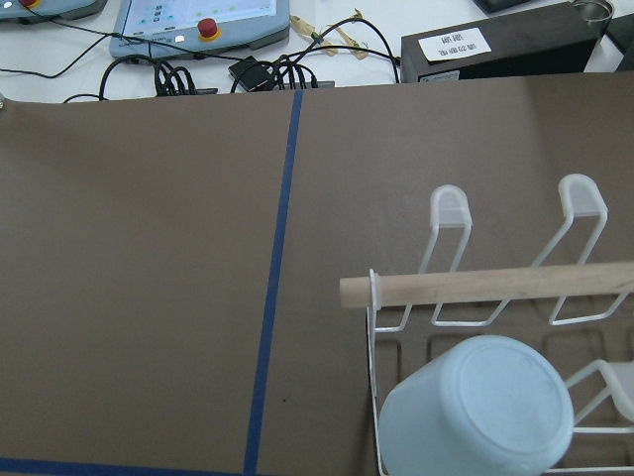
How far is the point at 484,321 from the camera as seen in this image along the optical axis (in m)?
0.362

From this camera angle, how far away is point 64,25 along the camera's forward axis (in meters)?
0.841

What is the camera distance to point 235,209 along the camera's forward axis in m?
0.452

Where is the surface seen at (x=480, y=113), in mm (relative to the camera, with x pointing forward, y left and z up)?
(473, -168, 127)

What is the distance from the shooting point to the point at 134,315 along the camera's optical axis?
0.407 meters

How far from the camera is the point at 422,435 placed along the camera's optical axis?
209 mm

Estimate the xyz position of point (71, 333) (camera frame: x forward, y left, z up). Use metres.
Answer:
(0.406, 0.218, -0.086)

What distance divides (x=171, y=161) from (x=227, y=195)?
0.085 m

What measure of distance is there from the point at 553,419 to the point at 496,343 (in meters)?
0.036

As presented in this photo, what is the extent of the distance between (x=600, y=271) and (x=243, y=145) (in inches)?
14.85

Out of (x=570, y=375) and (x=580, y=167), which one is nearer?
(x=570, y=375)

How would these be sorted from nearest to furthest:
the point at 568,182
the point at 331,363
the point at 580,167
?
the point at 568,182, the point at 331,363, the point at 580,167

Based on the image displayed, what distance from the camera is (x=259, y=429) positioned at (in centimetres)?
34.5

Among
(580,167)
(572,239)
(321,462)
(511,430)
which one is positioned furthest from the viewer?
(580,167)

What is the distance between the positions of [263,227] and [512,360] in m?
0.283

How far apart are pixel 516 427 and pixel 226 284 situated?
0.930ft

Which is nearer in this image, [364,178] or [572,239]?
[572,239]

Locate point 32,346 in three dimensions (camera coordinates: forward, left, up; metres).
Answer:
(0.404, 0.253, -0.097)

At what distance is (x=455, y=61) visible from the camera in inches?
22.29

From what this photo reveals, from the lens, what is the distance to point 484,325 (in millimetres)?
361

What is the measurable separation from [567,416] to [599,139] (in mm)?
347

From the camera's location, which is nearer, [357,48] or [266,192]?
[266,192]

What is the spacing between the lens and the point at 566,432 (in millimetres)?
181
